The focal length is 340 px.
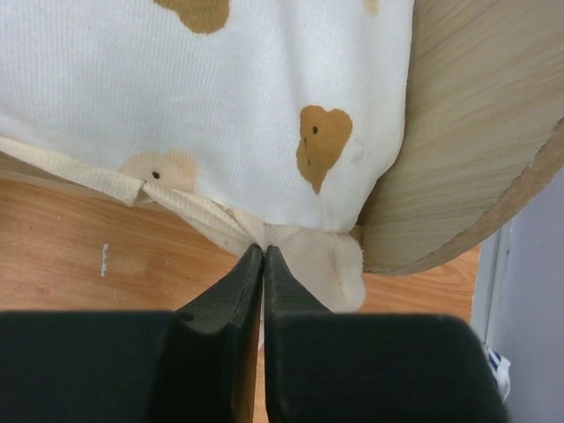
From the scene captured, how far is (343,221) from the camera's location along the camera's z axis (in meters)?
0.178

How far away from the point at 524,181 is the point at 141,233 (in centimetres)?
26.5

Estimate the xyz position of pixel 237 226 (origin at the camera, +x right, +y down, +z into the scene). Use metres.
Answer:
(-0.018, 0.008, 0.151)

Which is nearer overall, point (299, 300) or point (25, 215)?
point (299, 300)

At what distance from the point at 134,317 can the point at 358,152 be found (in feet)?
0.484

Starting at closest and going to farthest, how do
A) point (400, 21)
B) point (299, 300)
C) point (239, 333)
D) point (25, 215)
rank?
point (239, 333)
point (299, 300)
point (400, 21)
point (25, 215)

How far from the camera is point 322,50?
0.480 ft

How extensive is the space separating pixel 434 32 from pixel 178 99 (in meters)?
0.127

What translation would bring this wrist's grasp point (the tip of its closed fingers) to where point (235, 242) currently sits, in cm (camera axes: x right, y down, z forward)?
(-1.3, -0.4, 0.7)

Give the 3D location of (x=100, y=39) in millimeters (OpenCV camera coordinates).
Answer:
(-62, -59, 117)

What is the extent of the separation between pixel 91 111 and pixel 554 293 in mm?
488

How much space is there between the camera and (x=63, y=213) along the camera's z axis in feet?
0.889

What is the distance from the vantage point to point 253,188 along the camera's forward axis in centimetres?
14.8

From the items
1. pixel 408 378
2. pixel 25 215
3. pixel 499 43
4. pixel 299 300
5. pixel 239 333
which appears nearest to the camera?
pixel 408 378

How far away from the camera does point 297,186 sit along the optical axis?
154 mm

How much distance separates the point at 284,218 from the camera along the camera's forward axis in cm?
15.6

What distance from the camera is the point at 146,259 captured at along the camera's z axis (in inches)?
11.25

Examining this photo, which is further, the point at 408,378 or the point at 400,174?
the point at 400,174

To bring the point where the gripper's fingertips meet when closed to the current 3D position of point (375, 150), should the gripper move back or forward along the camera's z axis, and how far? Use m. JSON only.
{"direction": "forward", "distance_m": 0.023}

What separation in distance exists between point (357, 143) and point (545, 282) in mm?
388

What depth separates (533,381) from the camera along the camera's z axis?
0.385m

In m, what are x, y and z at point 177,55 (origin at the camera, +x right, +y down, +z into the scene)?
(-0.037, -0.056, 0.124)

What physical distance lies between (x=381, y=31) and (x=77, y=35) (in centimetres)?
12.8

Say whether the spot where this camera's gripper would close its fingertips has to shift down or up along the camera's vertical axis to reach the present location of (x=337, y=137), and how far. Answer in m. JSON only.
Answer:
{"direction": "up", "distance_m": 0.053}

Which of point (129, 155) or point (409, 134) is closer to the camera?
point (129, 155)

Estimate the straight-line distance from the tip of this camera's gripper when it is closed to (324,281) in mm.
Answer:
42

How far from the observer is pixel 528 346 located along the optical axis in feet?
1.313
